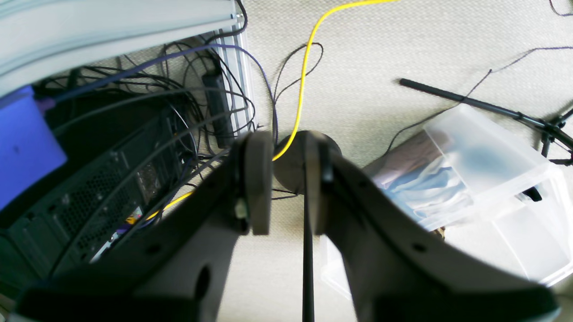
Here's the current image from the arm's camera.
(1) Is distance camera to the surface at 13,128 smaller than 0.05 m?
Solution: no
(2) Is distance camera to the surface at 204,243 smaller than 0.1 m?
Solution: yes
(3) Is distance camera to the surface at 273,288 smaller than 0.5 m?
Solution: no
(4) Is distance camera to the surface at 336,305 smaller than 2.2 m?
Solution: yes
